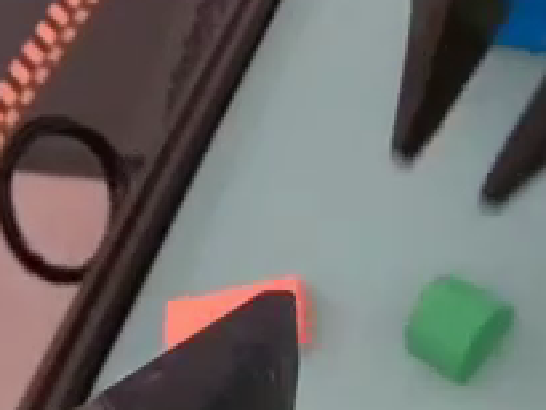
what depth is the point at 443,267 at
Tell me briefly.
Around 37.6 centimetres.
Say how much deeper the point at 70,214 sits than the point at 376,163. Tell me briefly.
The point at 70,214 is 116.3 centimetres farther back.
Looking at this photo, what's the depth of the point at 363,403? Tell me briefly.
The depth is 34.8 centimetres.
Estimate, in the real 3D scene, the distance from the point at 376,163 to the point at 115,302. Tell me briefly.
About 13.8 centimetres.
